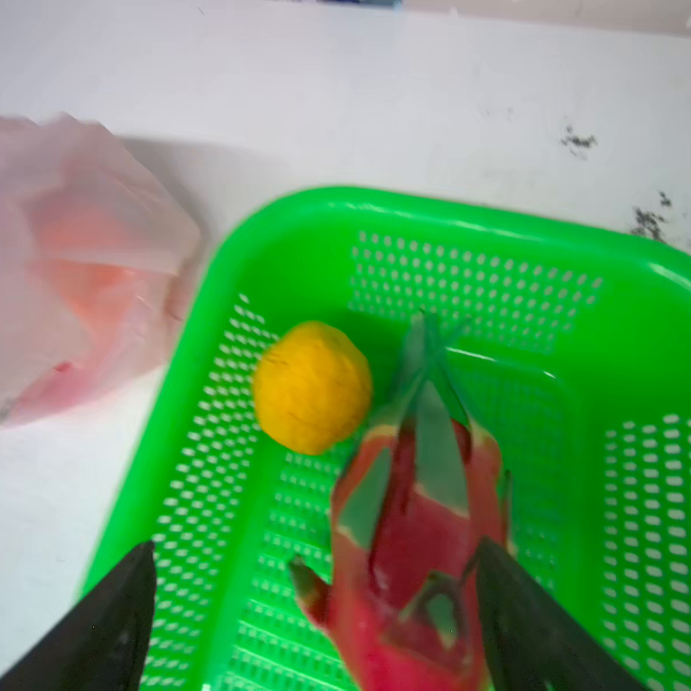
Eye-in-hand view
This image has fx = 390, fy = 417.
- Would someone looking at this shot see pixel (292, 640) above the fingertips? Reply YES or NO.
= NO
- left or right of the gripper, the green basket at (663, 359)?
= right
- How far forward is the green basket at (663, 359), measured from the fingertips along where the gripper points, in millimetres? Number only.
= 107
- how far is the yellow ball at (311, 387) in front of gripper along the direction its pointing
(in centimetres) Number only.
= 11.1
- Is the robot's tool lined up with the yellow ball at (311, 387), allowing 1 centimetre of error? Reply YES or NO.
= NO
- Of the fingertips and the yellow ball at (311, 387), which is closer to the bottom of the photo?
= the fingertips
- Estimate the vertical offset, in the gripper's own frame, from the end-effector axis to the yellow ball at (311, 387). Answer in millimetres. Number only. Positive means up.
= -26
